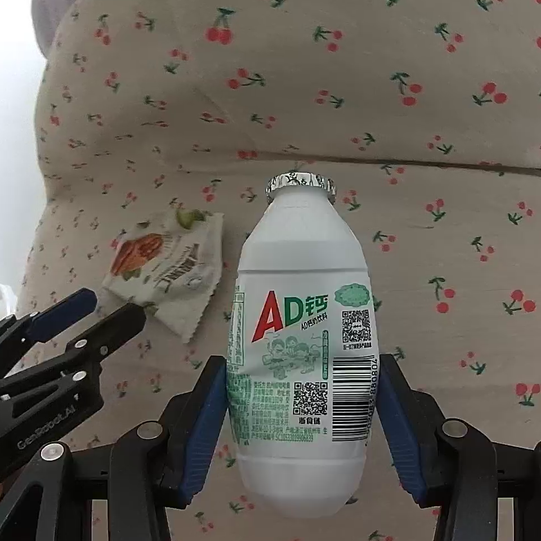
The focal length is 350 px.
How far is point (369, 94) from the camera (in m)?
0.144
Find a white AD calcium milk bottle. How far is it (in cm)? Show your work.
Location: (303, 341)
Edge pixels: (228, 336), (379, 353)
Size in pixels = √((379 - 228)² + (353 - 336)²) = 152 px
Real size ≈ 4.6 cm
Depth = focal length × real size / size in pixels = 350 × 4.6 / 152 = 10.6 cm
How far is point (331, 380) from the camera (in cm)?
9.6
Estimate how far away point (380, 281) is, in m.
0.175
